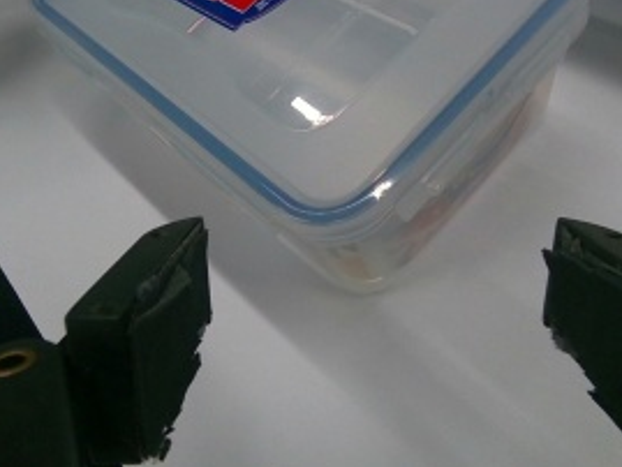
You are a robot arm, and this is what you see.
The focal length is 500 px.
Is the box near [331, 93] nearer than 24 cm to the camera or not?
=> yes
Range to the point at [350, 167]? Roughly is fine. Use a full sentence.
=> The distance from the camera to the point at [350, 167] is 13 cm.
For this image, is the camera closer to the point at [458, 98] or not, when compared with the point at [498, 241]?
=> yes
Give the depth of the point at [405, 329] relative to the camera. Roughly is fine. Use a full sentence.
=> In camera coordinates, the point at [405, 329] has a depth of 18 cm.
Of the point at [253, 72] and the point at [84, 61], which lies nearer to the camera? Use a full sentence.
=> Between the point at [253, 72] and the point at [84, 61], the lens is nearest to the point at [253, 72].
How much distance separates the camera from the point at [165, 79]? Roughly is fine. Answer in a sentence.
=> The distance from the camera to the point at [165, 79] comes out to 16 cm.
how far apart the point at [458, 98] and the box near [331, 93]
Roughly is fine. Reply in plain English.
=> Straight-line distance, the point at [458, 98] to the box near [331, 93]: 3 cm.
